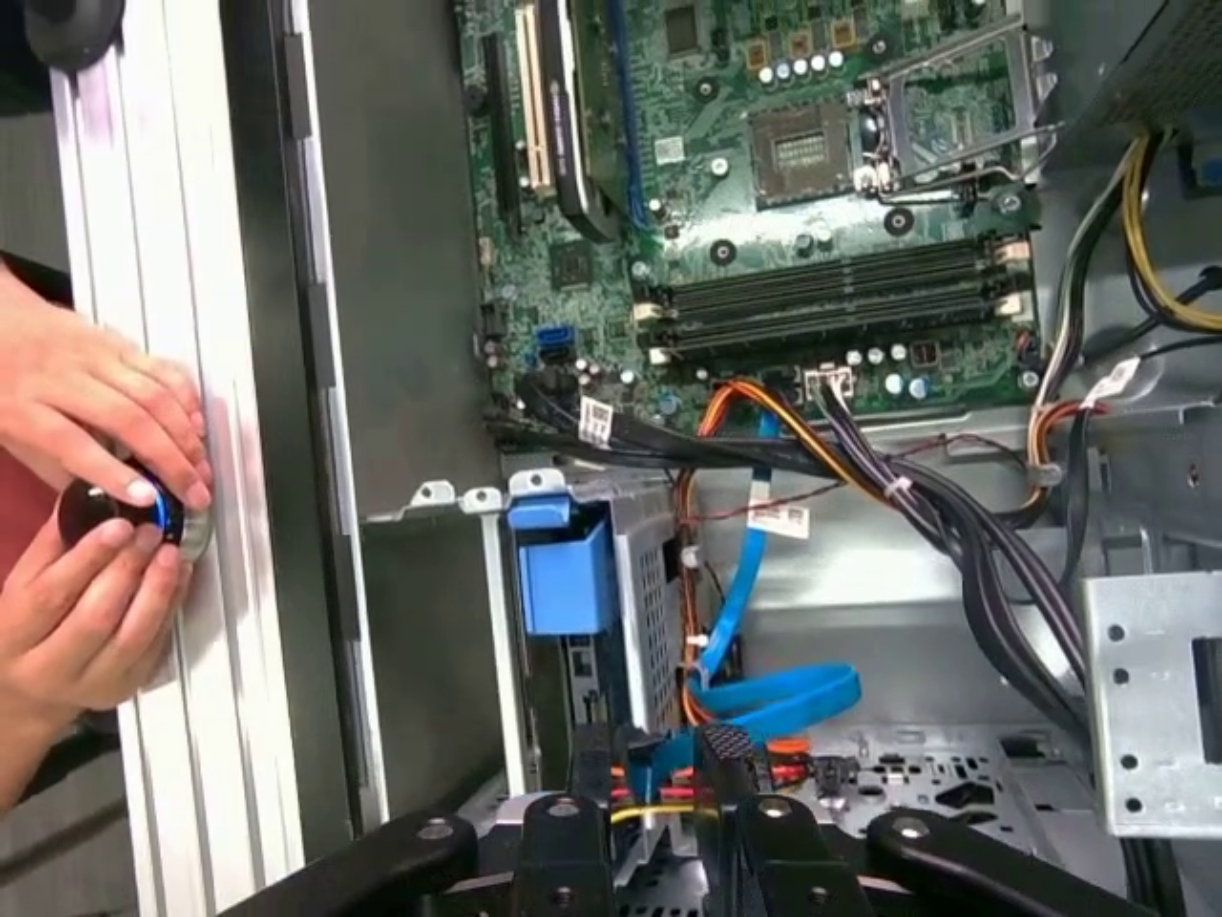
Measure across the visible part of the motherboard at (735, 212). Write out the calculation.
True size: about 25.3 cm
Edge pixels: (477, 216), (1038, 208)
Size in the image = sqrt((1038 - 477)^2 + (216 - 208)^2) = 561 px
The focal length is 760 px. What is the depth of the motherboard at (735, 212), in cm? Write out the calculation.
Depth = focal length * true size / size in the image = 760 * 25.3 / 561 = 34.3 cm
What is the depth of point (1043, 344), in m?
0.307
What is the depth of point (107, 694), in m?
0.431
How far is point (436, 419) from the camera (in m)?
0.314
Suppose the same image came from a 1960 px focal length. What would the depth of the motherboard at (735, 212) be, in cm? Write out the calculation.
Depth = focal length * true size / size in the image = 1960 * 25.3 / 561 = 88.4 cm
